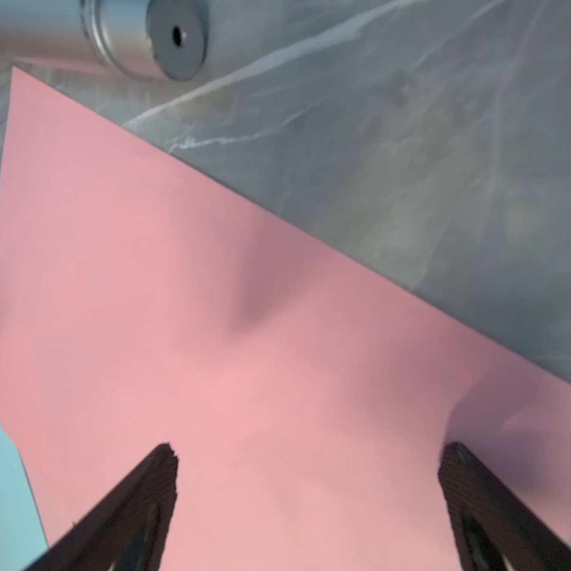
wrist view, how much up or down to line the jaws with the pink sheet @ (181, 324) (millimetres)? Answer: 8 up
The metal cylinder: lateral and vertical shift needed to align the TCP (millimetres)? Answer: 57 left, 106 up
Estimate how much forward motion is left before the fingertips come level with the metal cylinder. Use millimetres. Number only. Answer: 61
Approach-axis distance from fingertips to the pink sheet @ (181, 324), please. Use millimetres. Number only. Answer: 55
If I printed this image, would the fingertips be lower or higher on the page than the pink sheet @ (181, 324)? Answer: lower
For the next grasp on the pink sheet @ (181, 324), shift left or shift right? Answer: left
